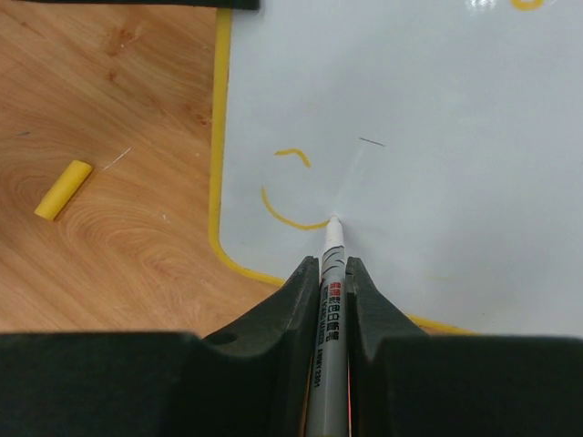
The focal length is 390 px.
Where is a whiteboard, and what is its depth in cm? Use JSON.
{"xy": [507, 132], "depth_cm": 15.9}
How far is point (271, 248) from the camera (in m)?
0.218
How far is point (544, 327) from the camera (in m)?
0.220
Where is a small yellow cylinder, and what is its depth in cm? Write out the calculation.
Pixel: (78, 170)
Opposite edges: (42, 216), (84, 163)
Span in the image = sqrt((84 - 42)^2 + (216 - 163)^2) = 68 px
True span: about 4.1 cm
Distance = focal length * true span / span in the image = 390 * 4.1 / 68 = 23.5 cm
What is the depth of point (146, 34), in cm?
29.1
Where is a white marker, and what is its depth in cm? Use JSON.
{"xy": [325, 416], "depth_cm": 8.0}
